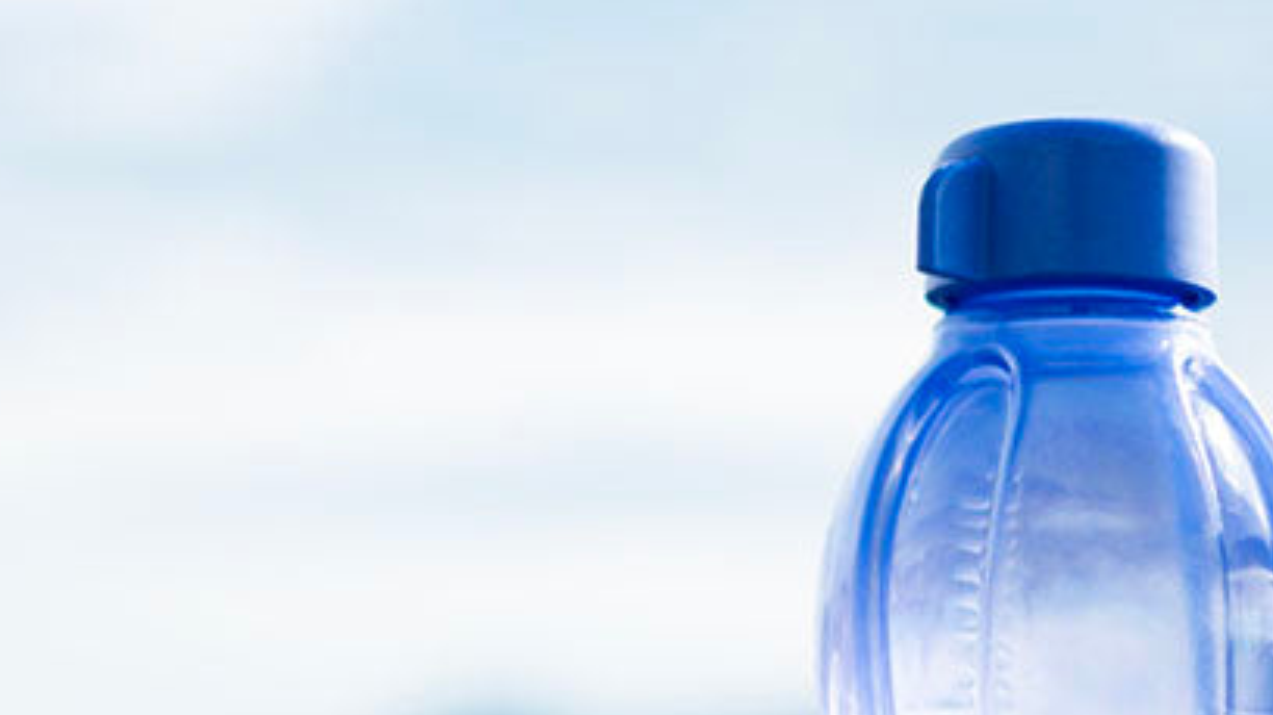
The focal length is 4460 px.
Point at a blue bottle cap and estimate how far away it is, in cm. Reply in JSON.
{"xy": [1071, 210], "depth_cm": 61.8}
